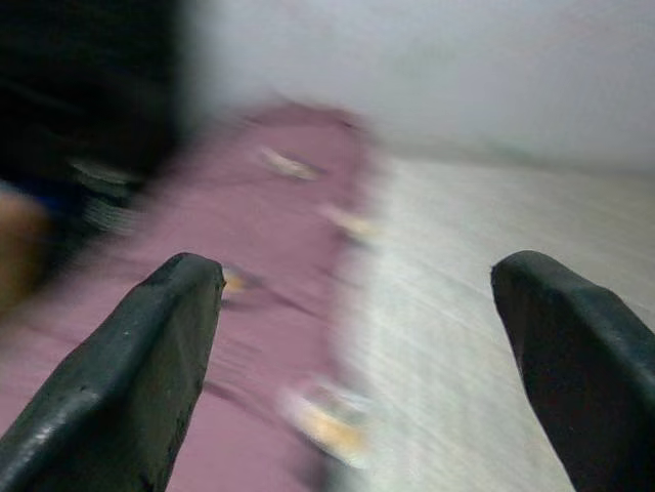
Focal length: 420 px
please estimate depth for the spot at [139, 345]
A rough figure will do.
6 centimetres
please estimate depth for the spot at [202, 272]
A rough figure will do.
9 centimetres
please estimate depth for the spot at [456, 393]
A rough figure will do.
55 centimetres
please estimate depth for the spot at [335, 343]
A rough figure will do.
58 centimetres
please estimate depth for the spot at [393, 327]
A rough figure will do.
65 centimetres
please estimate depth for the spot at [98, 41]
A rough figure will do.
93 centimetres
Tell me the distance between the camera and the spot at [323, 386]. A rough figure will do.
52 centimetres
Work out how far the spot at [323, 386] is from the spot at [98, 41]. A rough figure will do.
90 centimetres
